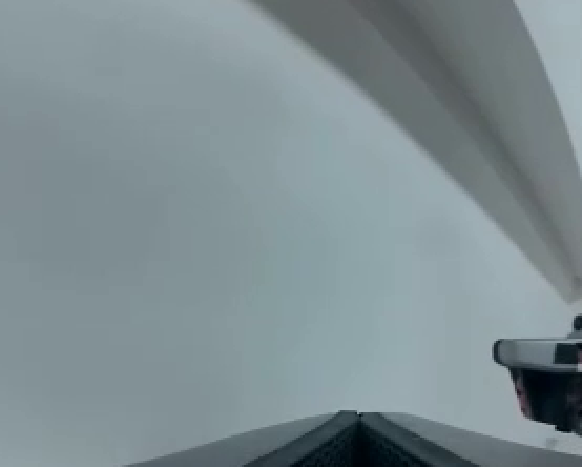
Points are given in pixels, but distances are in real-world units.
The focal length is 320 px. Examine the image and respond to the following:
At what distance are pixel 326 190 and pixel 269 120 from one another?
4.47 inches

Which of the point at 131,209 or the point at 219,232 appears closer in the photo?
the point at 131,209

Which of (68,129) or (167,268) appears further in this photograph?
(167,268)

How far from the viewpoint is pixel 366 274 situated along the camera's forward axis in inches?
18.36

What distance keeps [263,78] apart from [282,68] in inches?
1.14

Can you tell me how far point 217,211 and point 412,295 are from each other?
0.378 metres

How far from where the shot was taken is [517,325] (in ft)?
2.880

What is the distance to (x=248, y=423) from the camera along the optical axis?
390 millimetres

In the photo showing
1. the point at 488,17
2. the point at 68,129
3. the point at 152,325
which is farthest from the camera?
the point at 488,17

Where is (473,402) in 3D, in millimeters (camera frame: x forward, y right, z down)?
(773, 537, 513)

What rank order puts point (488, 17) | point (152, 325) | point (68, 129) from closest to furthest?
1. point (68, 129)
2. point (152, 325)
3. point (488, 17)

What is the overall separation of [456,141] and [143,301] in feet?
1.907

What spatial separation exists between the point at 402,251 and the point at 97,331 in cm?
43.8

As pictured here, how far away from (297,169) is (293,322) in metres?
0.197

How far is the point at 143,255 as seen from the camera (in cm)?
30.9

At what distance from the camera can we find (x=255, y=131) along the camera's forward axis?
1.155 feet

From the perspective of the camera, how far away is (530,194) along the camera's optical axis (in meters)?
0.776

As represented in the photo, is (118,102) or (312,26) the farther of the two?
(312,26)

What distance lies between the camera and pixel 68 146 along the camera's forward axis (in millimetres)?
263

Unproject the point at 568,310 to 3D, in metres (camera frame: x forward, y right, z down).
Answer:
(1.349, 1.562, 0.423)

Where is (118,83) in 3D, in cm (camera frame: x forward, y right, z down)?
(27.6, -16.3, -14.0)

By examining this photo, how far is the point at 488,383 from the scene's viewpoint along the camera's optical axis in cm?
81.1

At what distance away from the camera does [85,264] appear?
28.1cm
